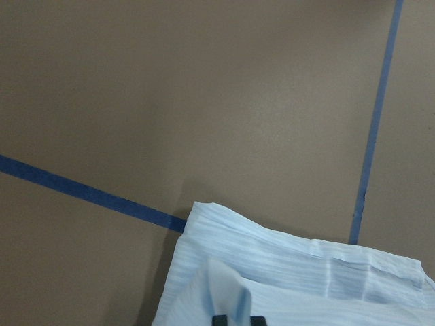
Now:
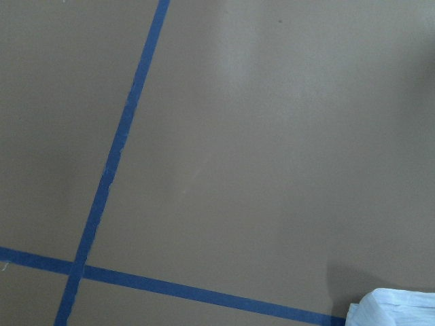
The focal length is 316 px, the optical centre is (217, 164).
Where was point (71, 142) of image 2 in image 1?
out of view
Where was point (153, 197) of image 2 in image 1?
out of view
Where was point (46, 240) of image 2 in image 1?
out of view
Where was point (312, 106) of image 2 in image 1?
out of view
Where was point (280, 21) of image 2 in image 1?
out of view
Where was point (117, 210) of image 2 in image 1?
out of view
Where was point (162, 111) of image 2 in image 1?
out of view
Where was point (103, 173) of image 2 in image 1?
out of view
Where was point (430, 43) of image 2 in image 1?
out of view
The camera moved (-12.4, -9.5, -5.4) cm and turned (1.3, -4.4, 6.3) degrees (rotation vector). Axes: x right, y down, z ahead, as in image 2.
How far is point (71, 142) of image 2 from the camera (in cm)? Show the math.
In image 1: out of view, so can't triangulate
Depth: about 26.0 cm
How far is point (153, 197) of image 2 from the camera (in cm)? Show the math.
In image 1: out of view, so can't triangulate
Depth: about 26.8 cm
